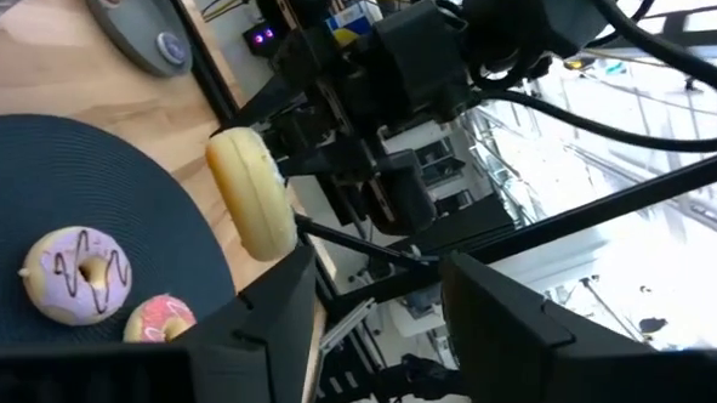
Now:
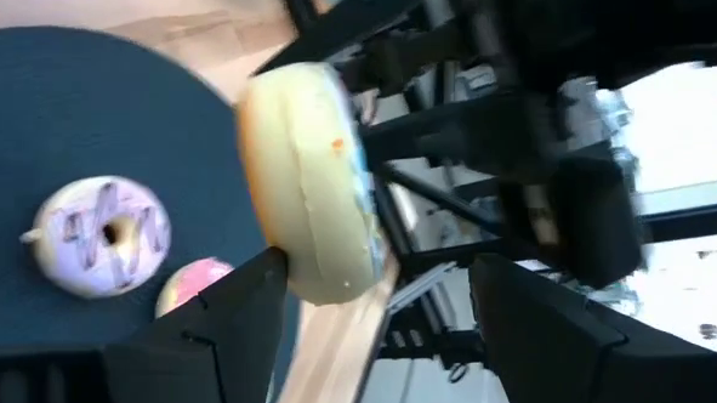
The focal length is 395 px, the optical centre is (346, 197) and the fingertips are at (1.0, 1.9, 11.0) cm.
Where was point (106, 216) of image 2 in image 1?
[83, 256]
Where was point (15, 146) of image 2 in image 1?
[8, 203]
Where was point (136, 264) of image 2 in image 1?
[108, 295]
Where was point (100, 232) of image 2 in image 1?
[77, 269]
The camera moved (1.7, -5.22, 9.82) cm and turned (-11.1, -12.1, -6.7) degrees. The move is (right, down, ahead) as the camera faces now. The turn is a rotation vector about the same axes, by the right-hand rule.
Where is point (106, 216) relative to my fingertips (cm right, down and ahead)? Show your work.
In image 1: (83, 256)
Lens distortion: small
Corrected for the turn = (83, 256) rotated by (11.1, 12.1, 6.7) degrees = (190, 154)
Disparity in x = 190 - 106 = 84 px
Pixels from centre = 190 - 346 = -156 px
Depth = (focal length * move right - pixels from centre * move ahead) / disparity = (395 * 1.7 - (-156) * 9.82) / 84 = (671.5 - (-1531.92)) / 84 = 2203.42 / 84 = 26.2 cm
Right of the camera ~ -16.1 cm
Down from the camera ~ 1.3 cm
Offset = (right, down, depth) - fingertips = (-16.1, 1.3, 26.2) - (1.0, 1.9, 11.0) = (-17.1, -0.6, 15.2) cm
Between the fingers? no
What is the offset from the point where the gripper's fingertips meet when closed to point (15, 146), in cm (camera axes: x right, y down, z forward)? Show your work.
In image 1: (8, 203)
Lens distortion: small
Corrected for the turn = (8, 203) rotated by (11.1, 12.1, 6.7) degrees = (132, 99)
Disparity in x = 132 - 15 = 117 px
Pixels from centre = 132 - 346 = -214 px
Depth = (focal length * move right - pixels from centre * move ahead) / disparity = (395 * 1.7 - (-214) * 9.82) / 117 = (671.5 - (-2101.48)) / 117 = 2772.98 / 117 = 23.7 cm
Right of the camera ~ -20.2 cm
Down from the camera ~ -3.1 cm
Offset = (right, down, depth) - fingertips = (-20.2, -3.1, 23.7) - (1.0, 1.9, 11.0) = (-21.2, -5.0, 12.7) cm
Between the fingers? no
